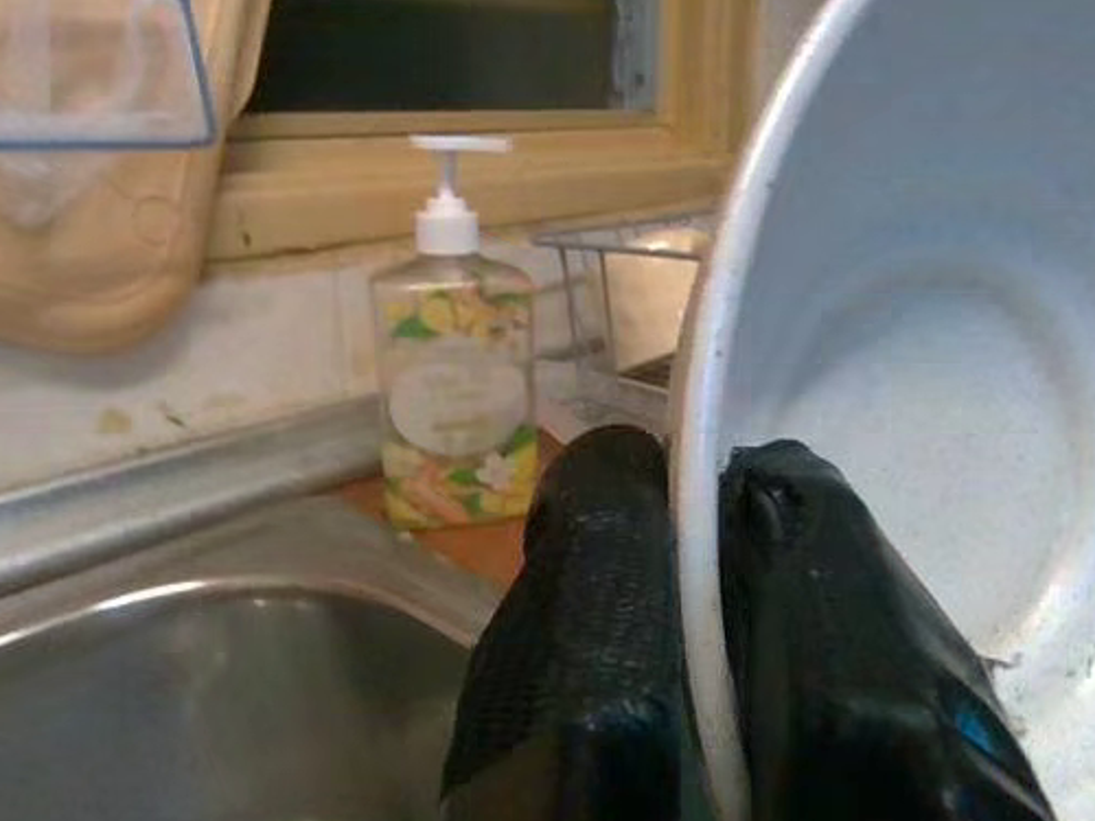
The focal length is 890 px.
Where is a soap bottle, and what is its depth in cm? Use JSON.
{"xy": [452, 309], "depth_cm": 40.6}
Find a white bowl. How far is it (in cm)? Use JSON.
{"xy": [1008, 276], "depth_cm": 13.8}
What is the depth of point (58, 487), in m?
0.41
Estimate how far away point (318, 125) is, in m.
0.54
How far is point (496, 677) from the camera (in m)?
0.06
